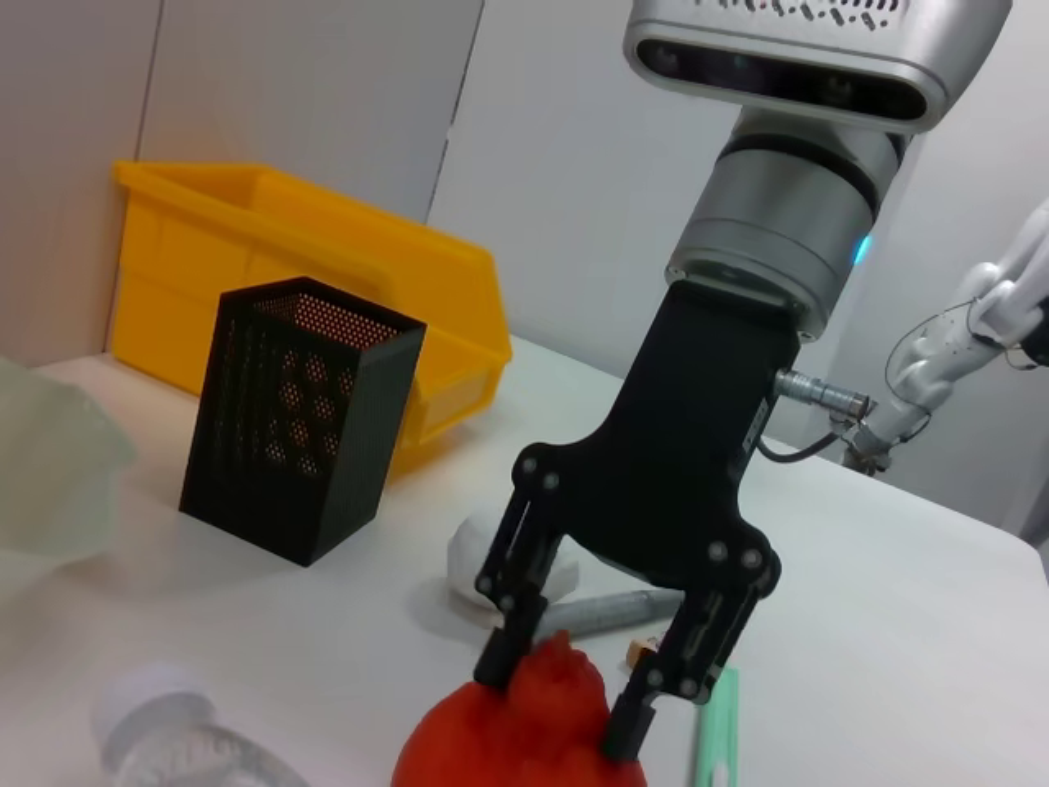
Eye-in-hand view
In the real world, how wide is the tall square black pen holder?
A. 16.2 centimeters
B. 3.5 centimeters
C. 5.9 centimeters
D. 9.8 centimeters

D.

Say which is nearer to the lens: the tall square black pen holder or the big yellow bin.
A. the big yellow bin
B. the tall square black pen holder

B.

